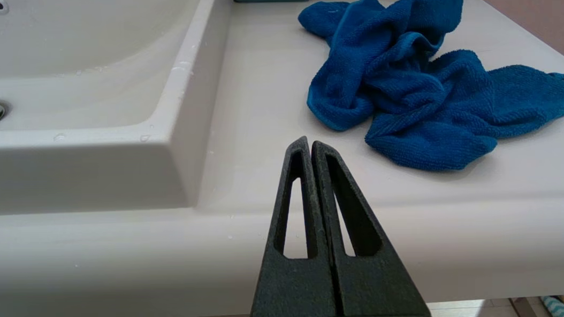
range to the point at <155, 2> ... 44 centimeters
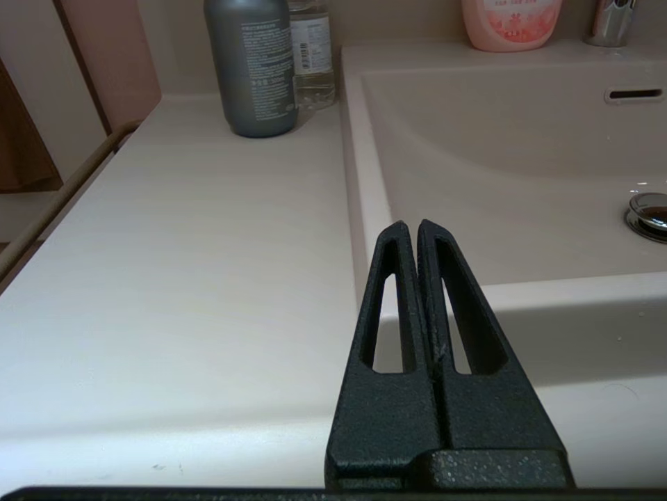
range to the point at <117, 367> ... 26 centimeters
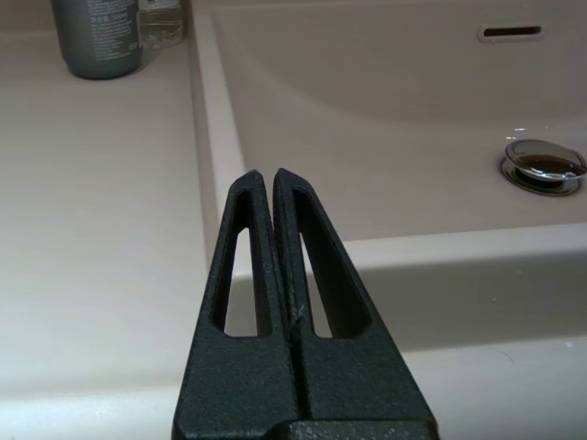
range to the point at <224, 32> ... 45 centimeters
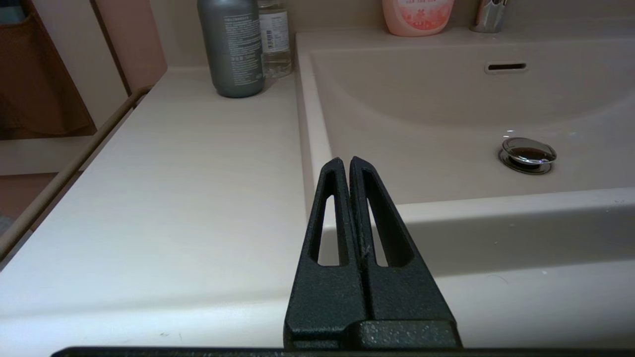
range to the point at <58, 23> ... 49 centimeters
